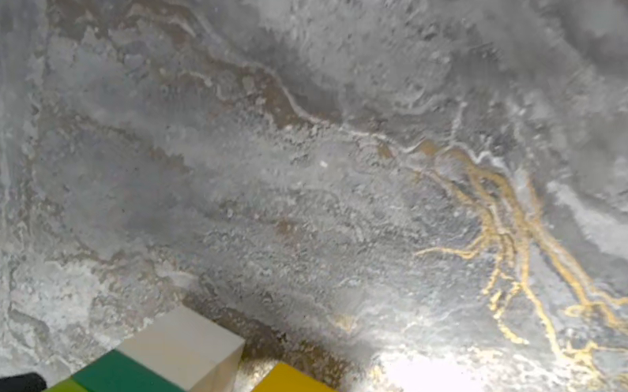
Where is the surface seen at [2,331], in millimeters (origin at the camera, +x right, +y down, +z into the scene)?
(-150, 63, 273)

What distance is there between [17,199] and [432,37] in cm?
19.5

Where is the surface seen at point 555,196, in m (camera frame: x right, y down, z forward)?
(0.076, 0.000, 0.158)

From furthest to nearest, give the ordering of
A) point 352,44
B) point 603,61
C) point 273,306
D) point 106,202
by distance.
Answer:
point 106,202
point 273,306
point 352,44
point 603,61

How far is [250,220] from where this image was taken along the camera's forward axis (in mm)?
205

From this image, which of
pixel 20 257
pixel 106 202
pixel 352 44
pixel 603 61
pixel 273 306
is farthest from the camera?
pixel 20 257

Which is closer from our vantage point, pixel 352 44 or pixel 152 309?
pixel 352 44

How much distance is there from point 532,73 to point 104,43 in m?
0.16

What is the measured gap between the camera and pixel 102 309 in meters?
0.24

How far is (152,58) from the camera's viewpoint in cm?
21.0

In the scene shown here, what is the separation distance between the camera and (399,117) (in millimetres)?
174

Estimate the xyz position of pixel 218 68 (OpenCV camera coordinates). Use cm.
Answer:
(-3.3, -4.3, 19.9)

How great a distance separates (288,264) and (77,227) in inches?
3.96

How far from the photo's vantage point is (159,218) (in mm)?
222

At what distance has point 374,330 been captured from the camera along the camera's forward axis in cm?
19.1

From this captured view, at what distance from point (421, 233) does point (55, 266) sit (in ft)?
0.55

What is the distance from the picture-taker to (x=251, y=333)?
21.4 centimetres

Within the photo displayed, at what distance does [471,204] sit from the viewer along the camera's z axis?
0.17 meters

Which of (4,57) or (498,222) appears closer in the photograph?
(498,222)

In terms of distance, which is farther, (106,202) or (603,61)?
(106,202)

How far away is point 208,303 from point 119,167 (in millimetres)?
63

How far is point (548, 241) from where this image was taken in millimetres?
161

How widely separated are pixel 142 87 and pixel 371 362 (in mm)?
131
